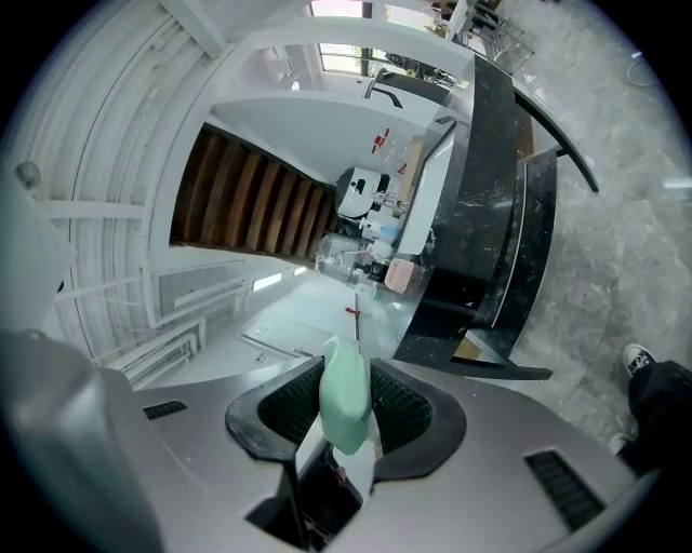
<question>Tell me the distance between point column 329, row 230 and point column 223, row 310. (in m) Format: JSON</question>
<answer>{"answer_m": 2.12}</answer>
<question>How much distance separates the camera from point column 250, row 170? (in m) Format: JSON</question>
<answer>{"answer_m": 1.49}</answer>
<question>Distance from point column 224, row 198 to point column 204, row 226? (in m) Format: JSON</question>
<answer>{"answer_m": 0.36}</answer>
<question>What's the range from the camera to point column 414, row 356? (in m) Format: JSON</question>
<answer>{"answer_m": 0.33}</answer>
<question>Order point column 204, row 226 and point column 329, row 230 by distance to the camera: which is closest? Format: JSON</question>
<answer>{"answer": "point column 204, row 226"}</answer>
